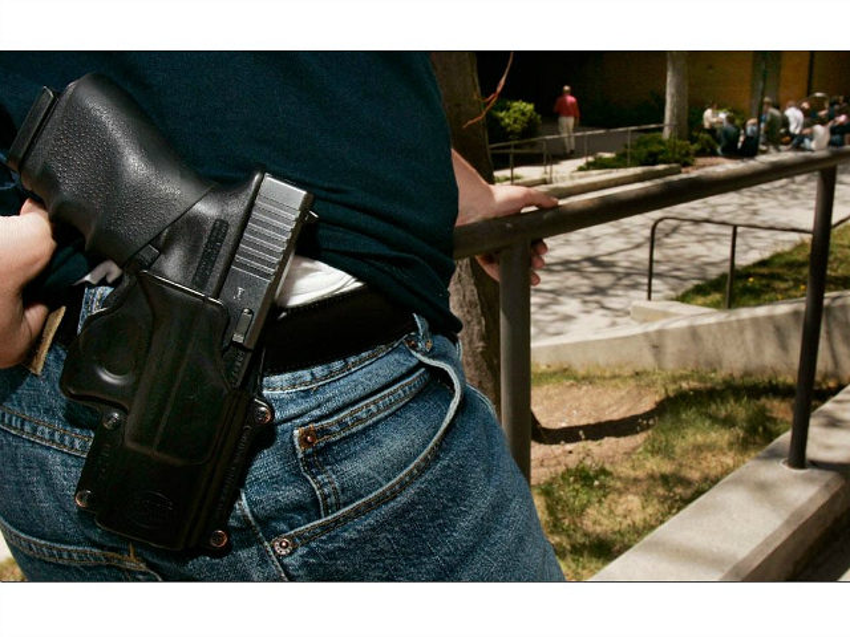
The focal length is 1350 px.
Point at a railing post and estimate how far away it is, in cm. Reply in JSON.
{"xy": [812, 315], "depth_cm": 407.6}
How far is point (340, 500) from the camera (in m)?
2.358
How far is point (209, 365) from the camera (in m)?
2.359
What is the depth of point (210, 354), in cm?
235.8
